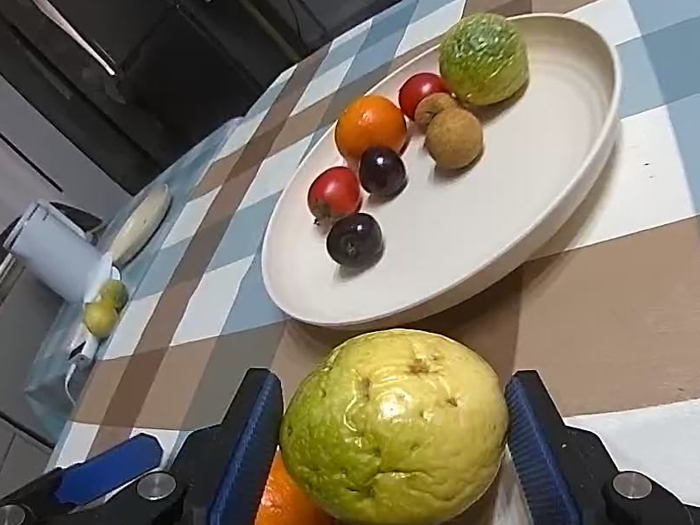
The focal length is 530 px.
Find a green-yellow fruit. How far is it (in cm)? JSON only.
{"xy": [484, 65], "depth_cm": 23.9}
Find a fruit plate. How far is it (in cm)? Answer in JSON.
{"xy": [455, 232], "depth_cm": 22.5}
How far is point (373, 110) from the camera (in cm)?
28.3
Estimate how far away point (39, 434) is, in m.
1.059
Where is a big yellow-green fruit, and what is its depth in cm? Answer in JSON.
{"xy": [393, 434], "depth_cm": 10.0}
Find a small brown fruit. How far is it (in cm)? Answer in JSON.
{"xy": [455, 134], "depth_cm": 23.6}
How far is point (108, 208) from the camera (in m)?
3.060
